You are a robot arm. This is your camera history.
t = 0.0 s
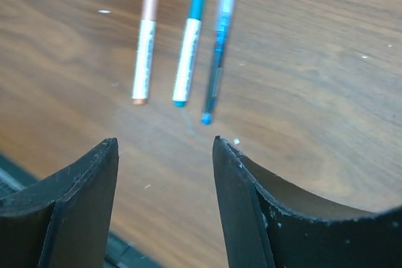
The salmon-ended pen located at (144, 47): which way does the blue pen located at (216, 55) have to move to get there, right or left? left
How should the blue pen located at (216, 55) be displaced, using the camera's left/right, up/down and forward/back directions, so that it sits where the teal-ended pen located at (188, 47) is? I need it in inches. left 1.1, up 0.4 and forward 0.3
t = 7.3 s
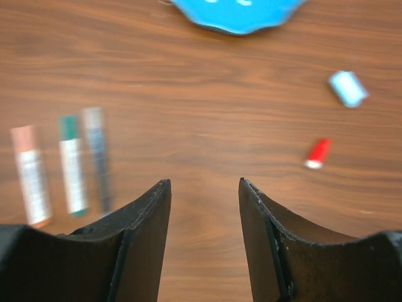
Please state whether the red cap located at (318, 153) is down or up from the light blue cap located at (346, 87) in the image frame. down
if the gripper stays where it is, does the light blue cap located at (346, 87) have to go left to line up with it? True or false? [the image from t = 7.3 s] True.
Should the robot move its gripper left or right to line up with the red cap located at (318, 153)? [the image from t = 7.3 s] right
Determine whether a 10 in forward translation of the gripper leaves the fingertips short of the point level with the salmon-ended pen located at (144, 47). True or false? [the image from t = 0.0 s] False.
